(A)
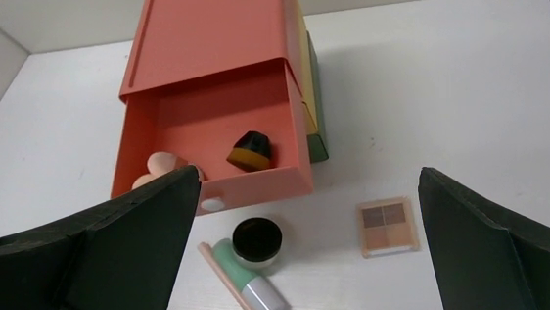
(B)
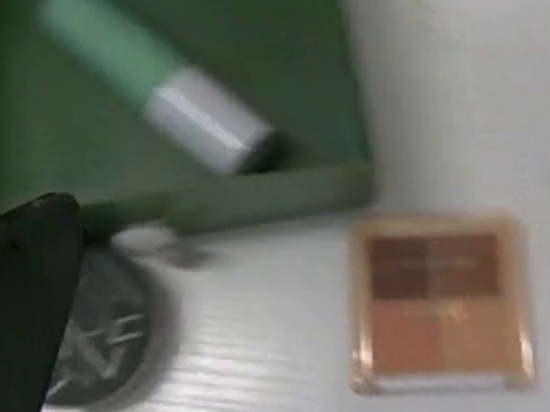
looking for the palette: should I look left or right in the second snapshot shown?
right

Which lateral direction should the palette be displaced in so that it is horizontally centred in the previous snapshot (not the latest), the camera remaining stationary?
left

